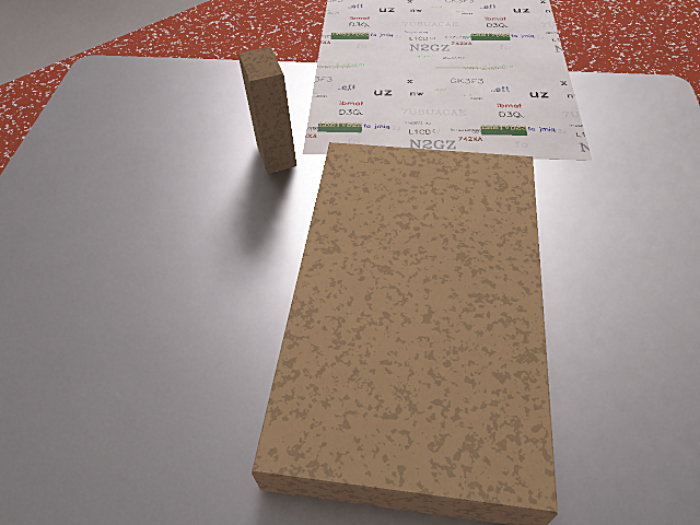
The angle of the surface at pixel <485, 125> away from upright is 90 degrees.
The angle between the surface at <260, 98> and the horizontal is 90 degrees.
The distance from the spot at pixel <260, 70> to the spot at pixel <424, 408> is 22.7 cm.
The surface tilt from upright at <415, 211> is 90 degrees.
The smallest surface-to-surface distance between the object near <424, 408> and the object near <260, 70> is 2.6 cm.
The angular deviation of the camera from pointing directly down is 37 degrees.
